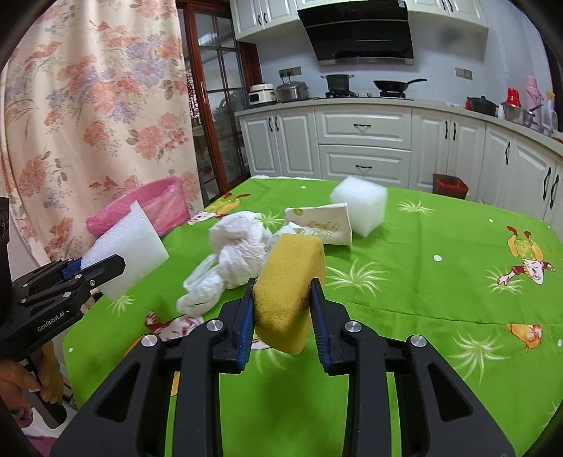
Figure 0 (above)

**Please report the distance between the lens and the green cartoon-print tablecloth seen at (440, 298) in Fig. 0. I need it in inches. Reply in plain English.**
Looking through the camera, the green cartoon-print tablecloth seen at (440, 298) in Fig. 0 is about 7.0 in away.

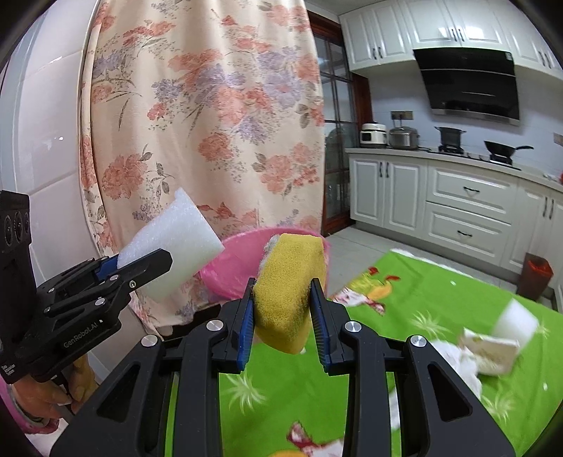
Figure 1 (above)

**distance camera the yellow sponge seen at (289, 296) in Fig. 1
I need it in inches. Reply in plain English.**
From where the picture was taken, the yellow sponge seen at (289, 296) in Fig. 1 is about 4.0 in away.

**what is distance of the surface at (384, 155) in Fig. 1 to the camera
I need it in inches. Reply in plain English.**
Measured from the camera, the surface at (384, 155) in Fig. 1 is 61.0 in away.

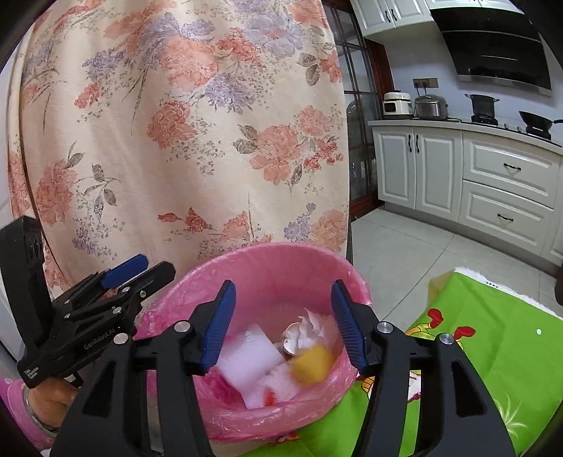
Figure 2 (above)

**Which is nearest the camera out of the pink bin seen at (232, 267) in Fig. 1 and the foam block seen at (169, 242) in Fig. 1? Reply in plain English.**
Of the pink bin seen at (232, 267) in Fig. 1 and the foam block seen at (169, 242) in Fig. 1, the lower depth value goes to the foam block.

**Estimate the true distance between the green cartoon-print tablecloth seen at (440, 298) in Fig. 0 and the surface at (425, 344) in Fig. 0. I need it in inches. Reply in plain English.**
The green cartoon-print tablecloth seen at (440, 298) in Fig. 0 and the surface at (425, 344) in Fig. 0 are 6.7 in apart.

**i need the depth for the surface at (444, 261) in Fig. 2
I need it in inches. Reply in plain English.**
The scene depth at the surface at (444, 261) in Fig. 2 is 41.9 in.

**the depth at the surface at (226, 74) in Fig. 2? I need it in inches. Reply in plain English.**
Seen from the camera, the surface at (226, 74) in Fig. 2 lies at a depth of 11.3 in.

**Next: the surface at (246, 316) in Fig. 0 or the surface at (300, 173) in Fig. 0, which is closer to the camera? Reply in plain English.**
In the depth comparison of the surface at (246, 316) in Fig. 0 and the surface at (300, 173) in Fig. 0, the closer one is the surface at (246, 316) in Fig. 0.

